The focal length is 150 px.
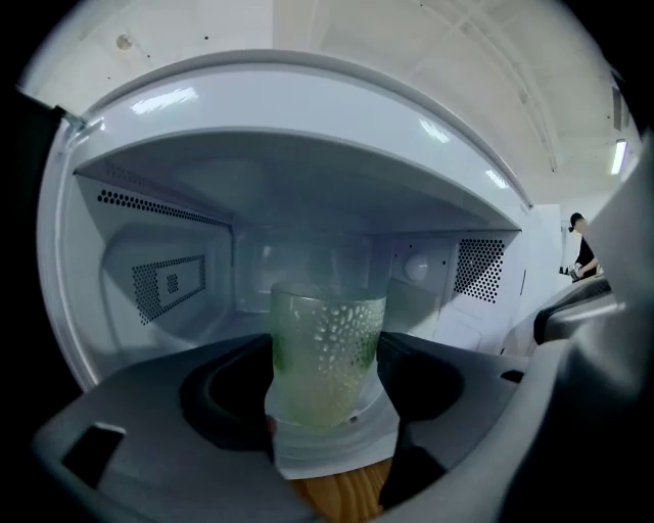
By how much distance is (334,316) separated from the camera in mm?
74
